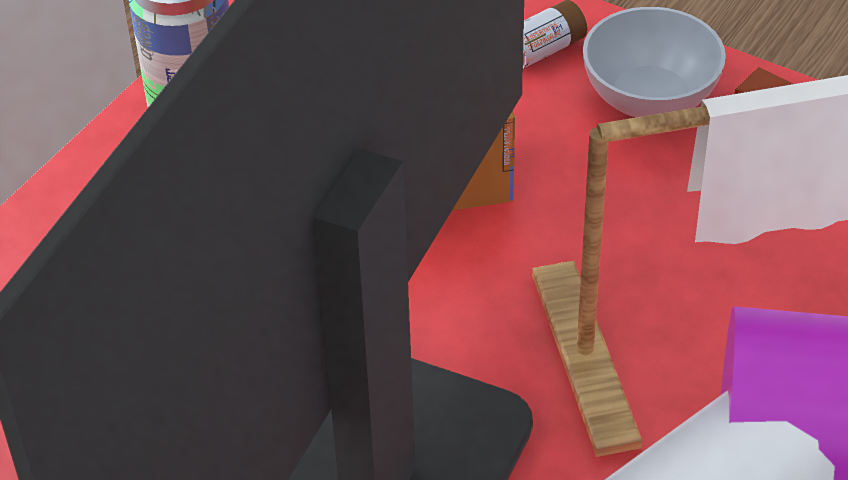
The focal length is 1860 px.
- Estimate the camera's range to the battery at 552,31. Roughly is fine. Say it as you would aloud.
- one hundred forty-three centimetres
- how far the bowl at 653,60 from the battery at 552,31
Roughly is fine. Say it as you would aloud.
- eight centimetres
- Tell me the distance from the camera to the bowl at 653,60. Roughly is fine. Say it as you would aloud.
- one hundred forty-three centimetres
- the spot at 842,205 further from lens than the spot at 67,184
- no
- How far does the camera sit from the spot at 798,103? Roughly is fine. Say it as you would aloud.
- one hundred nine centimetres
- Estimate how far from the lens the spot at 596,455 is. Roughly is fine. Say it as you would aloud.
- one hundred eighteen centimetres
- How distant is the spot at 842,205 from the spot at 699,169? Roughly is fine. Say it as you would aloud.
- ten centimetres
